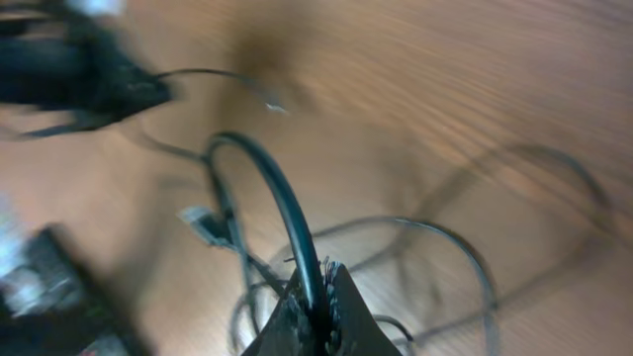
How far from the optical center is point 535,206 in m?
0.289

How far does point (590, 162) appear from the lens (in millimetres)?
284

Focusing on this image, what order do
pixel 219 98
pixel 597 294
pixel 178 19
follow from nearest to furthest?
pixel 597 294 → pixel 219 98 → pixel 178 19

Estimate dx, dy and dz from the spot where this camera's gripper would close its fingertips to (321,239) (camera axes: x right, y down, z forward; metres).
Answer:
(0.009, 0.034, 0.258)

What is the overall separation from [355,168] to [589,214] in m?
0.214

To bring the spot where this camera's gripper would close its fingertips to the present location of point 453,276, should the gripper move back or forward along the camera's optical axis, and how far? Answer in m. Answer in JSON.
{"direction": "forward", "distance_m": 0.202}

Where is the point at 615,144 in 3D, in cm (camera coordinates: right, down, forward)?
(26.7, -2.8, 28.1)

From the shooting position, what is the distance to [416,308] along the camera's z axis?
300 mm

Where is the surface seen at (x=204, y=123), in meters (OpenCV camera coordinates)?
(-0.159, -0.078, 0.466)

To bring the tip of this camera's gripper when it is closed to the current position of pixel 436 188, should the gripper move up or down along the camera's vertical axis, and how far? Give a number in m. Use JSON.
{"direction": "up", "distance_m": 0.023}

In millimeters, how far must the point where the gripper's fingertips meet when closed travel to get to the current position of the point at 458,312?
248

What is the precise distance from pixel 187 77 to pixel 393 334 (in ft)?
1.514

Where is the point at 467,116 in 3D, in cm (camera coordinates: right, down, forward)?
(16.1, -6.3, 33.4)

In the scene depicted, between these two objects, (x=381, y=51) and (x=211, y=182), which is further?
(x=211, y=182)

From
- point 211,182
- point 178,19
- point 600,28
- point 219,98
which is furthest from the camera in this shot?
point 178,19

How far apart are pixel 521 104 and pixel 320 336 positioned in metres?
0.345

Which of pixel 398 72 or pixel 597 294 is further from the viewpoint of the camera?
pixel 398 72

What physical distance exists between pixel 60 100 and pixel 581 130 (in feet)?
1.494

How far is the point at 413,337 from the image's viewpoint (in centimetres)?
29.4

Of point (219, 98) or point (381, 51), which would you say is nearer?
point (381, 51)

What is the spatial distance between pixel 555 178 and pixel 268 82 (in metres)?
0.348

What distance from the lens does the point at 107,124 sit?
30.9 cm

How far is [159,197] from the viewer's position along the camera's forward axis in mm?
456

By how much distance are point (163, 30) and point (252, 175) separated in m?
0.359

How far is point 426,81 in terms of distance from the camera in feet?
1.187

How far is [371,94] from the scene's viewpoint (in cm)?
38.2

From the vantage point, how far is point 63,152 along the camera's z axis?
0.570 m
